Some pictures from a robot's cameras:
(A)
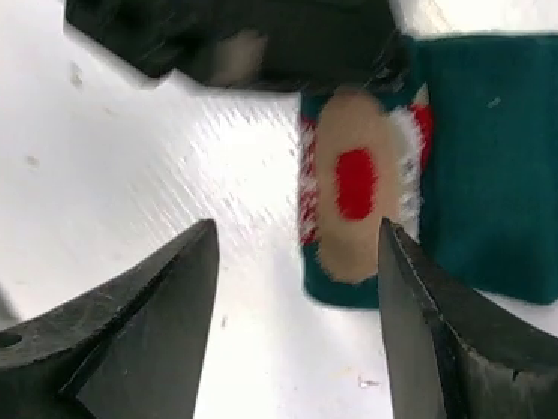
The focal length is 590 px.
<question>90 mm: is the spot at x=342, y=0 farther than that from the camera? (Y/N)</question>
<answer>Y</answer>
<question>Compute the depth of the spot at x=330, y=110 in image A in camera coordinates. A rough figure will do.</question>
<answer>About 174 mm</answer>
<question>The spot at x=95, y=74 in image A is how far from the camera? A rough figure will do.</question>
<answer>About 238 mm</answer>
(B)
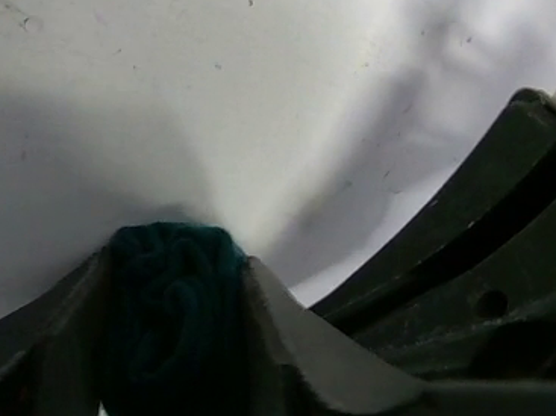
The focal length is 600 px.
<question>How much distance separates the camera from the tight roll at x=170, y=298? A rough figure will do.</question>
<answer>About 134 mm</answer>
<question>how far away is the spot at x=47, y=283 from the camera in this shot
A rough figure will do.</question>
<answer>About 136 mm</answer>
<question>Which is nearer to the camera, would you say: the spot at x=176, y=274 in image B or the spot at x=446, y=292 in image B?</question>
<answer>The spot at x=176, y=274 in image B</answer>
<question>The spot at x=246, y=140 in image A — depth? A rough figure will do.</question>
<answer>About 221 mm</answer>
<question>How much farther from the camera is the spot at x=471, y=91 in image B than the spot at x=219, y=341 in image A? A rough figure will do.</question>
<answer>41 mm</answer>
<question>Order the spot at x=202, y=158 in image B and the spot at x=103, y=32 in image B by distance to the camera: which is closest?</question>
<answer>The spot at x=103, y=32 in image B</answer>
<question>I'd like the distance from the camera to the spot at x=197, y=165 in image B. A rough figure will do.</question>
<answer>About 158 mm</answer>
